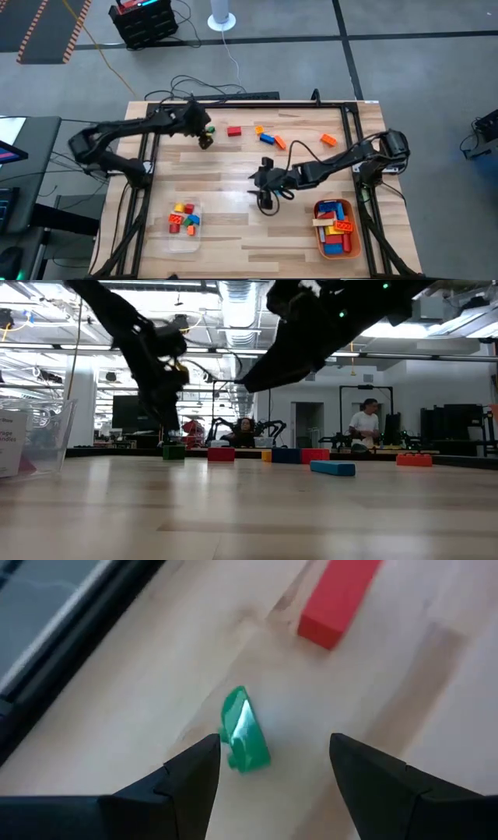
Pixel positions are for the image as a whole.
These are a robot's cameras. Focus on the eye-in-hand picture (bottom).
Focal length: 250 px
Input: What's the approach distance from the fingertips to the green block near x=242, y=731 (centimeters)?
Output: 3.4 centimeters.
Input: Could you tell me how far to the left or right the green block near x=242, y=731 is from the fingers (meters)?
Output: Left by 0.015 meters.
